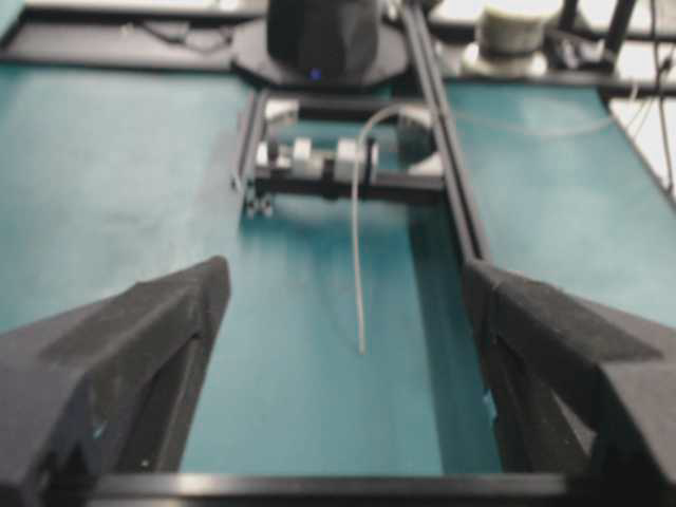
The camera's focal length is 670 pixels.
| closest to lens, the spot at (568, 104) or the spot at (150, 139) | the spot at (150, 139) |
| depth to the spot at (87, 119) | 64.8 cm |
| the spot at (386, 305) rearward offset from the spot at (555, 327) | 36.1 cm |
| depth reading for the spot at (652, 233) | 55.2 cm |
| the spot at (19, 380) depth estimate | 8.8 cm |
| distance the spot at (87, 119) to the spot at (652, 233) | 52.1 cm |
